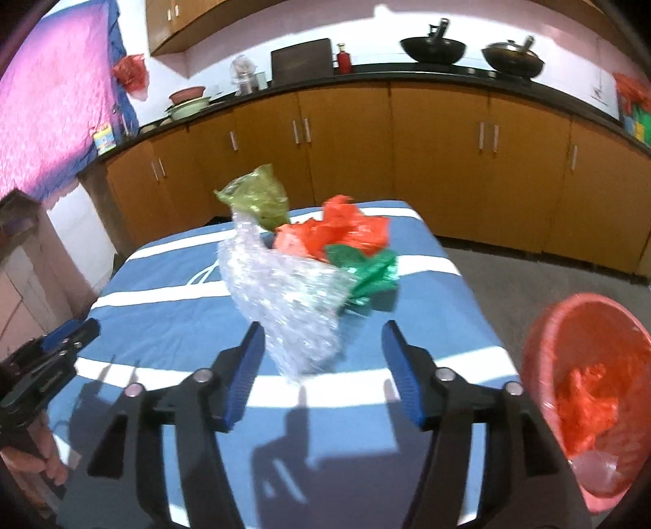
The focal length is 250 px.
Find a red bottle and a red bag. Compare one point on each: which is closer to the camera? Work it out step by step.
Red bottle: pixel (344, 61), depth ≈ 106.5 cm
Red bag: pixel (344, 224), depth ≈ 22.7 cm
Compare the depths: 22.7 < 106.5
Answer: red bag
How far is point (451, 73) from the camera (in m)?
0.762
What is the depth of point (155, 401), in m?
0.058
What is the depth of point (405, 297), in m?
0.238
